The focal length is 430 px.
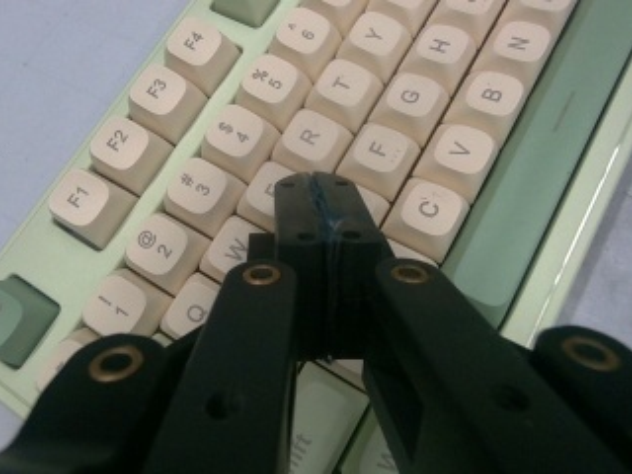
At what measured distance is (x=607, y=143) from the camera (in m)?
0.120

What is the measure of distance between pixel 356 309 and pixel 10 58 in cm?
20.2

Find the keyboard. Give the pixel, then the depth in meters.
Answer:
[421,97], 0.120 meters

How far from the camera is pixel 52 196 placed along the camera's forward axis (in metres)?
0.112

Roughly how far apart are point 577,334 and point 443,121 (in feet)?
0.239

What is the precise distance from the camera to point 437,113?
123mm

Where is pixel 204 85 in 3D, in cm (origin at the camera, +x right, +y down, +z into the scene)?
(-3.4, -4.6, 12.8)

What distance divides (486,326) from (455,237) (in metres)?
0.051

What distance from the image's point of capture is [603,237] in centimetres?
13.3

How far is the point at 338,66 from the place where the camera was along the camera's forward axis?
125 millimetres

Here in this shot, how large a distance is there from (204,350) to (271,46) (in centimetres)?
10.0

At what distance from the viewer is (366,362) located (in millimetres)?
86

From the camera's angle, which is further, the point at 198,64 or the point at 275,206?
the point at 198,64

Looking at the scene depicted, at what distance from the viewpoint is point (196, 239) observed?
0.113 metres

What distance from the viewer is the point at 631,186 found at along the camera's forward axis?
137 mm

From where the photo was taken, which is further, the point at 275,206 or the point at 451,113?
the point at 451,113

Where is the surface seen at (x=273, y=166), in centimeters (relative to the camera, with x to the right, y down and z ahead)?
(-1.2, -1.9, 11.7)
